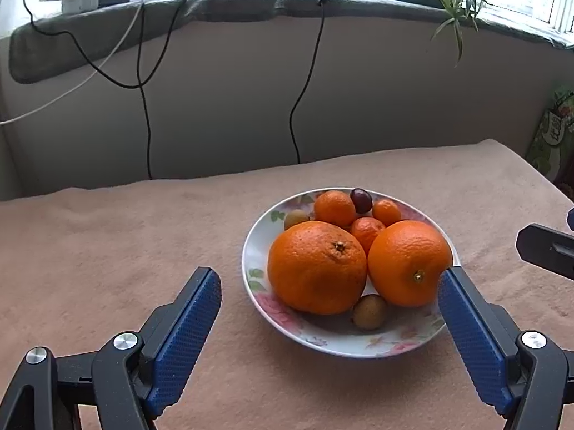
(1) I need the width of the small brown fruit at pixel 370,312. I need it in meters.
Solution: about 0.026 meters
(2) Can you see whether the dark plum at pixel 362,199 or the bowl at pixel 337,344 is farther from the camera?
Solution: the dark plum
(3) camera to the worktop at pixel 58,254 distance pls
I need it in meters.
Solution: about 0.250 meters
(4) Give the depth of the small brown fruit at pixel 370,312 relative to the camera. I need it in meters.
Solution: about 0.228 meters
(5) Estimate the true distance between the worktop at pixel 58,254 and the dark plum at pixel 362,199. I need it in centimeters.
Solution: about 30.8 centimeters
